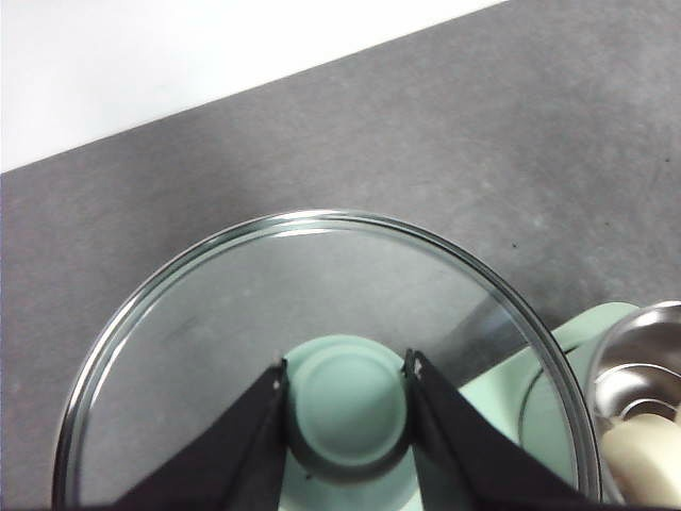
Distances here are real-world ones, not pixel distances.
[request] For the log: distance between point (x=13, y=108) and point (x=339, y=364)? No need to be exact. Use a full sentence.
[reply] The straight-line distance between point (x=13, y=108) and point (x=339, y=364) is 0.42 m.
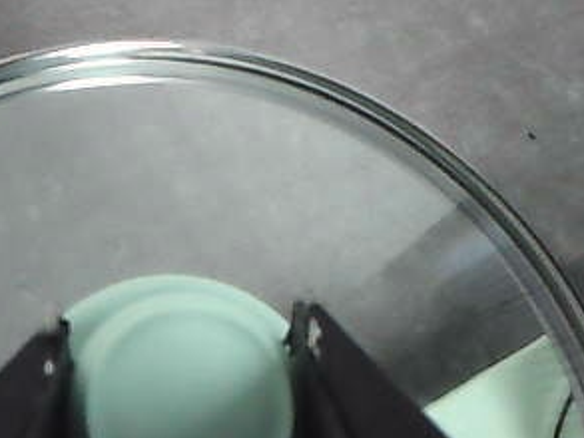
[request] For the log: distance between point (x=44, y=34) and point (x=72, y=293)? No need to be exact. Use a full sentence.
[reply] The straight-line distance between point (x=44, y=34) and point (x=72, y=293) is 0.14 m.
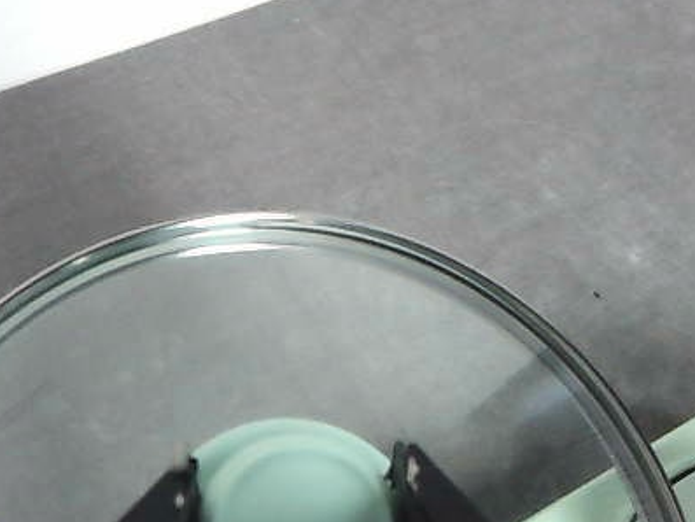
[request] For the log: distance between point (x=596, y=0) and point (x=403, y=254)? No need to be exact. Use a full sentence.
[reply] The straight-line distance between point (x=596, y=0) and point (x=403, y=254) is 0.49 m.
